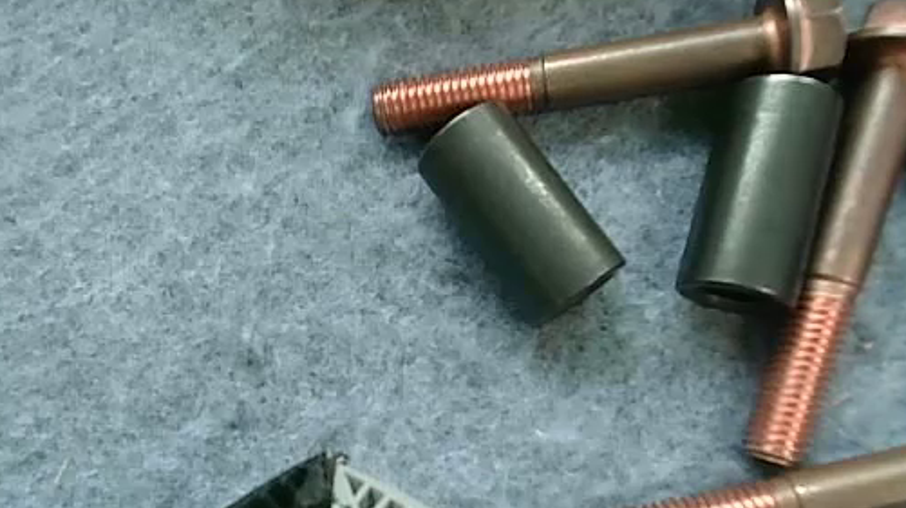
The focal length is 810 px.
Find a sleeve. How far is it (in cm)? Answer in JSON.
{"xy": [523, 206], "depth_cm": 12.7}
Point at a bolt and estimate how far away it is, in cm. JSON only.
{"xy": [615, 64], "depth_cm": 13.4}
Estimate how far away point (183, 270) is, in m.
0.15
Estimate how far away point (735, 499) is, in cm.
12.6
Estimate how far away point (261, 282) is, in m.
0.15
